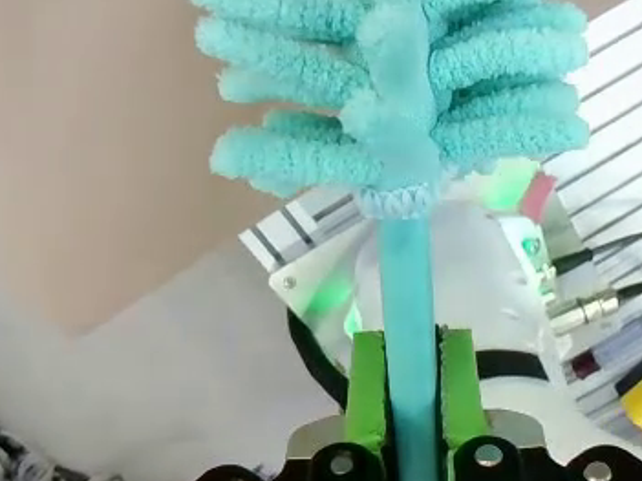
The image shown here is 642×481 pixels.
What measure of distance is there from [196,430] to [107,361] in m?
0.30

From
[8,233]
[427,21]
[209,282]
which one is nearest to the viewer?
[427,21]

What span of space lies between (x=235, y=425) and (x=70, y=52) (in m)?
1.44

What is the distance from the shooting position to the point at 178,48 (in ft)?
1.07

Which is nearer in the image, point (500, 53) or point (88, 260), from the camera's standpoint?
point (500, 53)

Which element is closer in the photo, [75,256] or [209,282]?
[75,256]

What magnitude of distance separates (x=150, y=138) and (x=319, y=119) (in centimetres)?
26.2

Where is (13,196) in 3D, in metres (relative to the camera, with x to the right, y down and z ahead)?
(-0.181, -0.025, 0.361)

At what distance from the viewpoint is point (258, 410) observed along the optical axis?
5.327 feet

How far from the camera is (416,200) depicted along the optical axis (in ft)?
0.34

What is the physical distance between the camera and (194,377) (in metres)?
1.56

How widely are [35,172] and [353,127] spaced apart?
30.9 centimetres

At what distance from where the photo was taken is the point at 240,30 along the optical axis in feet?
0.33

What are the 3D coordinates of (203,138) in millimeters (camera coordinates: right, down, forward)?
(-64, -55, 351)

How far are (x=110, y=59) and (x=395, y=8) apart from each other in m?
0.27

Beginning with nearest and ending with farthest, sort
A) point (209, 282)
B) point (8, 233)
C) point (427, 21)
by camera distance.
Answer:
point (427, 21), point (8, 233), point (209, 282)

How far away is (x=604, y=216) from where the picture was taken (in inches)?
20.74

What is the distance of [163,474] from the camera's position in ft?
5.71

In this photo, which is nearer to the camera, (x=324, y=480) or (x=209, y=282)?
(x=324, y=480)

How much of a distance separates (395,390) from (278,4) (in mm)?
70

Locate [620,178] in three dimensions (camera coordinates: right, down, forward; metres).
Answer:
(0.249, -0.052, 0.510)

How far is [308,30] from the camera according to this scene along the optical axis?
98mm

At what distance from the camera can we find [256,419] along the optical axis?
1.64 m
